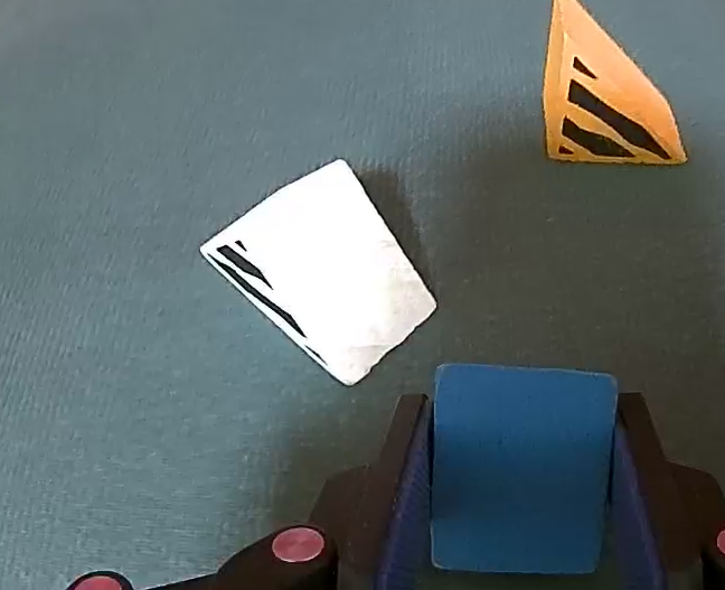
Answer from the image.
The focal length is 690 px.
Find the distance between the blue block located at [523, 483] and the camera. [cm] Return JSON.
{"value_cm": 10.9}
Need depth of the spot at [506, 80] from the camera. [cm] Return JSON.
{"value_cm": 21.1}
Depth estimate for the spot at [671, 26], please. [cm] Return JSON.
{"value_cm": 22.6}
how far is it the blue block located at [523, 483] to the spot at [671, 26]
[cm] Return JSON.
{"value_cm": 19.8}
Along the viewing direction, how far away is the spot at [680, 180] (cm)? Return JSON.
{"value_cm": 17.9}
I'd like the distance from the camera to the spot at [316, 244]. [cm] Return JSON.
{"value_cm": 14.7}
Depth of the spot at [384, 11] minus depth of the spot at [408, 156] (cm)? Return JSON.
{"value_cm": 4.9}
